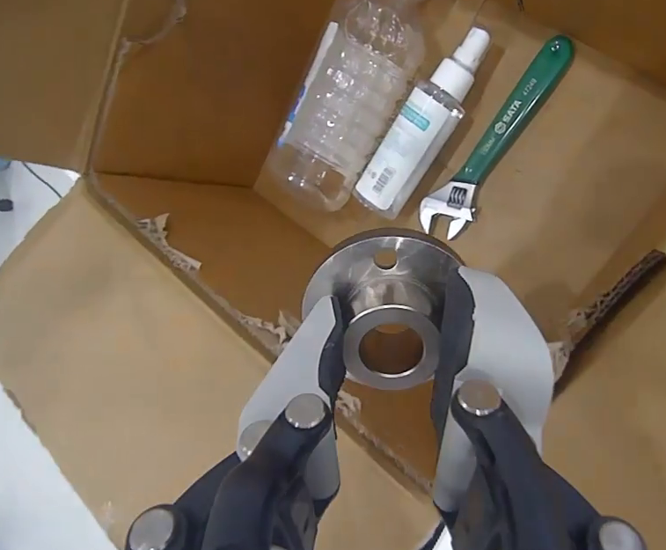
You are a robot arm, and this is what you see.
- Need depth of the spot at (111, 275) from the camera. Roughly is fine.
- about 26 cm
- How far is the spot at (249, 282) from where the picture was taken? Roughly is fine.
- about 27 cm
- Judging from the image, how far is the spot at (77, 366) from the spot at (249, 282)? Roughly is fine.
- about 10 cm
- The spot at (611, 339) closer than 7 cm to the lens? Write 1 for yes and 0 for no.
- 0
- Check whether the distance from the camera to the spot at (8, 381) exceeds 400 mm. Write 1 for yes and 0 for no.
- 0
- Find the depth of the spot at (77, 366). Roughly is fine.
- about 25 cm
